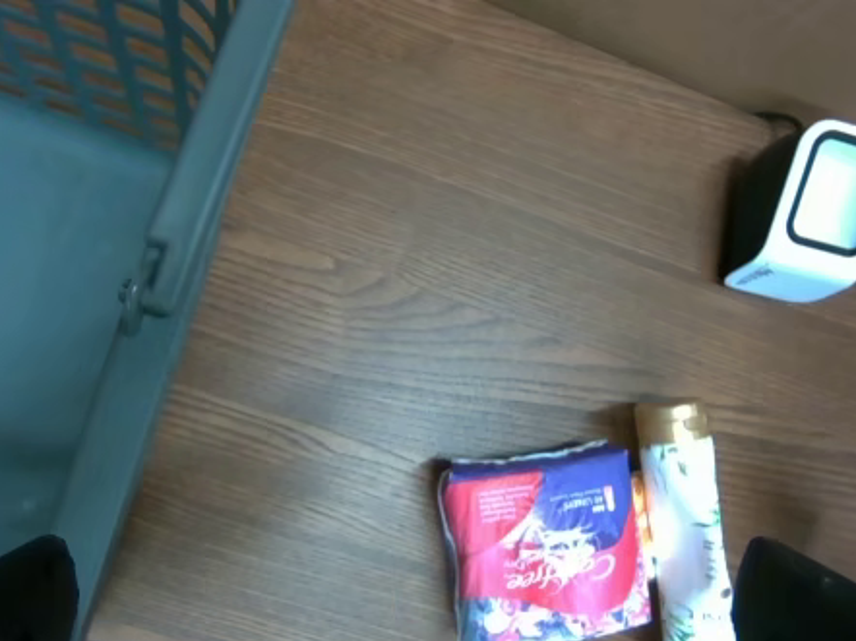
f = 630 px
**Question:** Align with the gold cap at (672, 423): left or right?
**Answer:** Right

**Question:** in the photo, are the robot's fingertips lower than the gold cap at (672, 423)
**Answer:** Yes

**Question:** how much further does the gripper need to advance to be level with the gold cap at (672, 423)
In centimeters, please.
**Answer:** 30 cm

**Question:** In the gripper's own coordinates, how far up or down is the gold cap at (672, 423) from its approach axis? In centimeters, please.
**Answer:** Down: 17 cm

